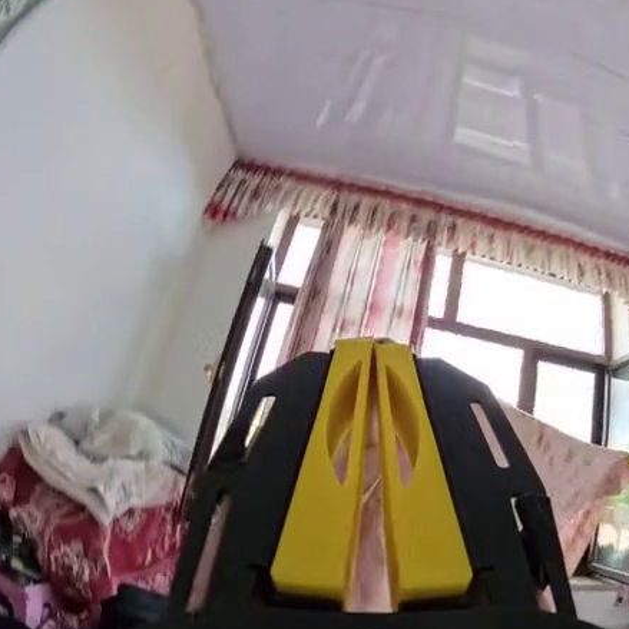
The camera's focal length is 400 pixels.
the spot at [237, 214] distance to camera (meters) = 2.36
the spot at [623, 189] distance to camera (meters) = 1.74
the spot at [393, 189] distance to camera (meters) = 2.35
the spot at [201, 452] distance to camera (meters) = 1.67
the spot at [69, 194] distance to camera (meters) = 1.35
